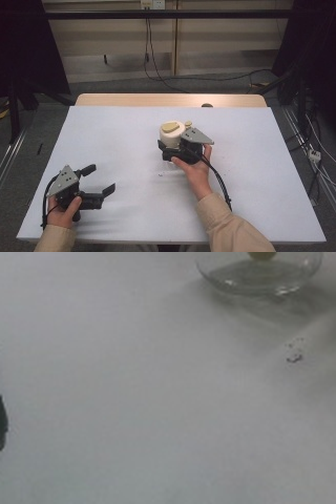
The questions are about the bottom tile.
pixel (170, 416) depth: 21.2cm.
pixel (292, 486) depth: 18.8cm.
pixel (125, 466) depth: 18.7cm.
pixel (181, 318) depth: 28.3cm.
pixel (146, 447) depth: 19.6cm.
pixel (43, 329) depth: 25.9cm.
depth to pixel (87, 390): 22.1cm.
